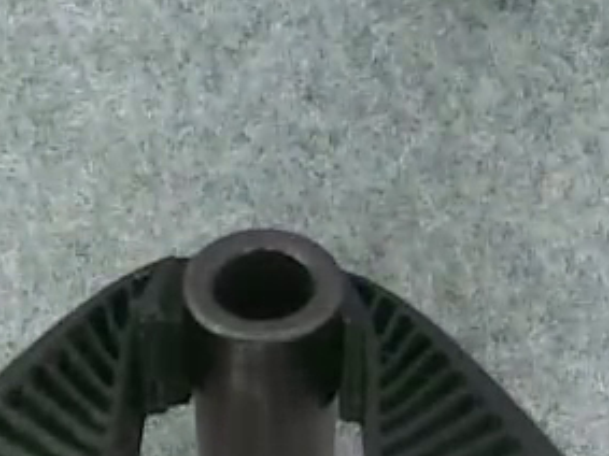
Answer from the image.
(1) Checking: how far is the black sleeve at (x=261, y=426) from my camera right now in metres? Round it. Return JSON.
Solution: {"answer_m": 0.13}
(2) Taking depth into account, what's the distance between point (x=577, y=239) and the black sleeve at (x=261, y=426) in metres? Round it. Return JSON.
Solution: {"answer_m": 0.16}
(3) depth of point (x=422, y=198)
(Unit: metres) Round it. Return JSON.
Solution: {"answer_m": 0.26}
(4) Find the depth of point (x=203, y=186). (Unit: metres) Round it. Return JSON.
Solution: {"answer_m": 0.25}
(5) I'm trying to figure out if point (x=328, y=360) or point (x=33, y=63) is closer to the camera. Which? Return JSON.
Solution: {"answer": "point (x=328, y=360)"}
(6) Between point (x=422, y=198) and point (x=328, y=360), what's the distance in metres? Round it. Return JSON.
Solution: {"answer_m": 0.14}
